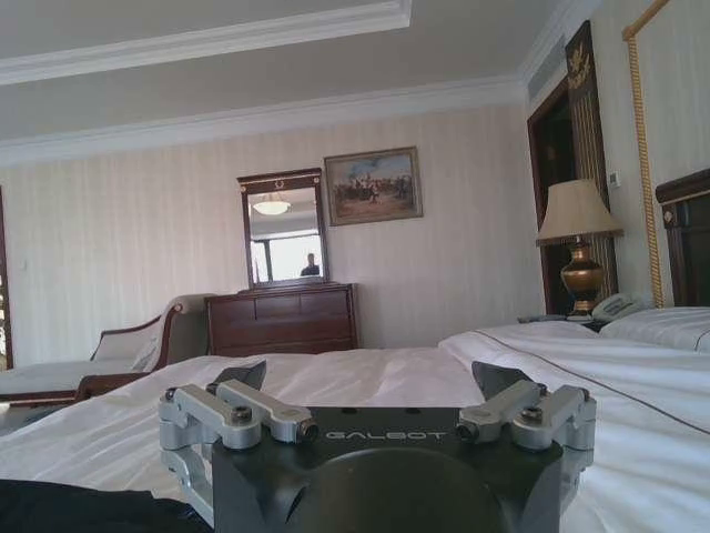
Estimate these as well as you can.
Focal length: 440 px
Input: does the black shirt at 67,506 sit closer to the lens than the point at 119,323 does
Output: Yes
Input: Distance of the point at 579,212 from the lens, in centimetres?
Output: 222.0 cm
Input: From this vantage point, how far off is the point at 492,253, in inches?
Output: 141.7 in
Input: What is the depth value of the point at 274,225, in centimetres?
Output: 373.0 cm
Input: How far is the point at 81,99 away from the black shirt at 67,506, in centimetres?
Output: 362.1 cm
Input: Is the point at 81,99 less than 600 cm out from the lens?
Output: Yes
